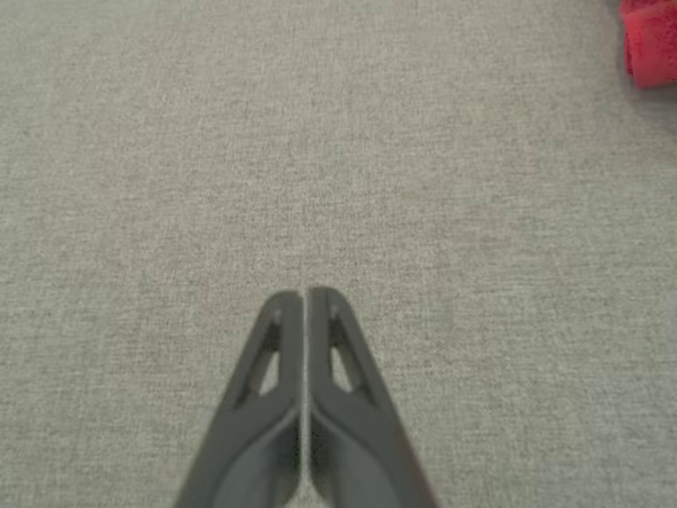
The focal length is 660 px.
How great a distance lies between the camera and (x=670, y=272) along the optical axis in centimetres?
20.0

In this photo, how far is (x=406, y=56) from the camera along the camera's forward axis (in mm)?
280

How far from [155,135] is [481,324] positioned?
14.9 centimetres

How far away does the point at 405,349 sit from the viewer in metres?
0.190

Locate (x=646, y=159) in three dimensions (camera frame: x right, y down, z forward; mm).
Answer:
(102, -31, 229)

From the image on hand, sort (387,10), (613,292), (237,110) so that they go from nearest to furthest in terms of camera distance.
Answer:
(613,292), (237,110), (387,10)

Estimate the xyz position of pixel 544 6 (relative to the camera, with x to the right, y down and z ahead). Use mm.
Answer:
(91, -110, 301)

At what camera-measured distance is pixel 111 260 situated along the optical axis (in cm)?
22.0

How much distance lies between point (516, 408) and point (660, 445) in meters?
0.035

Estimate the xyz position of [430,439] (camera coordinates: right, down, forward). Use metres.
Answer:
(0.024, 0.048, 0.175)

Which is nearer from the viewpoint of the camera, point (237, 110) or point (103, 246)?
point (103, 246)

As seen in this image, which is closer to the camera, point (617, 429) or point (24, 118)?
point (617, 429)

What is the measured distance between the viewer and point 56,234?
230 millimetres

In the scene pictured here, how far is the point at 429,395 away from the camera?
18.2 cm

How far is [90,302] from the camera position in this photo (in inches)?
8.25

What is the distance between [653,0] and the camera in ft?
0.813

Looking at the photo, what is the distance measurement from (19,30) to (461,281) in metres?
0.285

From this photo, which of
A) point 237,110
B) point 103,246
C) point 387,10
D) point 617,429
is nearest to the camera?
point 617,429

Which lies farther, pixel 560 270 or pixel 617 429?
pixel 560 270

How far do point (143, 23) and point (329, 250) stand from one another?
0.191 metres

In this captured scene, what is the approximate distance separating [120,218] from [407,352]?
0.372ft

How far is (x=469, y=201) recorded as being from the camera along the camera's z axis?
0.223 metres
